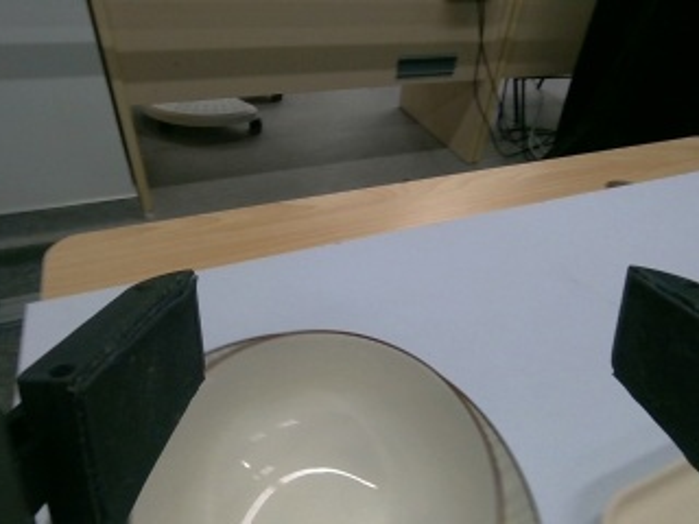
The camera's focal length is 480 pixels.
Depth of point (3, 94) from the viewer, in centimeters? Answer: 102.6 centimeters
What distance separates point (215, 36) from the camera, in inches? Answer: 44.9 inches
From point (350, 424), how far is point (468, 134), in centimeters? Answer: 155.8 centimeters
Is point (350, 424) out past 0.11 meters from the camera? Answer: Yes
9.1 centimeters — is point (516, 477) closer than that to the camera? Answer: No
